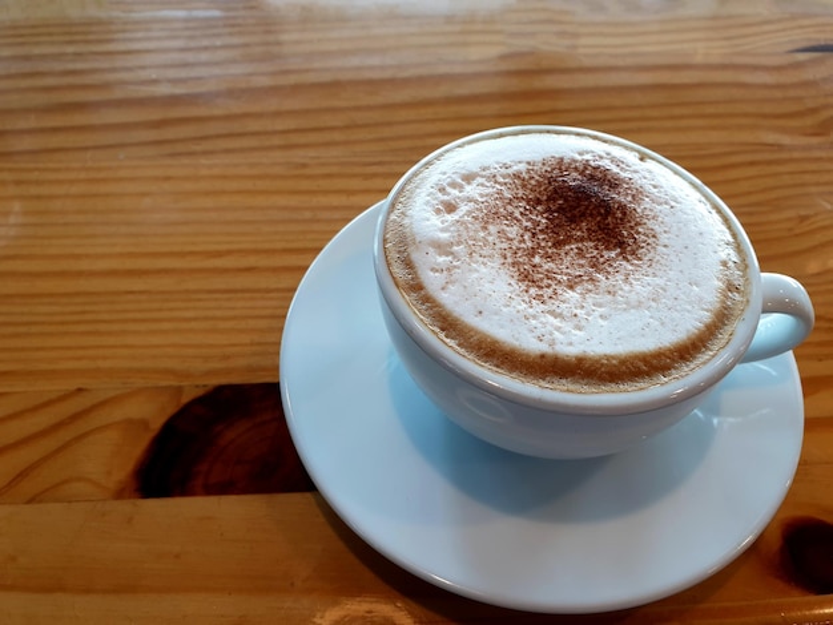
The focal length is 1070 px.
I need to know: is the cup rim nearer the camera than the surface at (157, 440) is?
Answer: yes
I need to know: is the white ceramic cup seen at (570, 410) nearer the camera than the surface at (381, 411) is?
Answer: yes
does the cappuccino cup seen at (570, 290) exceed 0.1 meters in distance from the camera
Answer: yes
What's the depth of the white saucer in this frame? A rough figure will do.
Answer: 0.32 meters
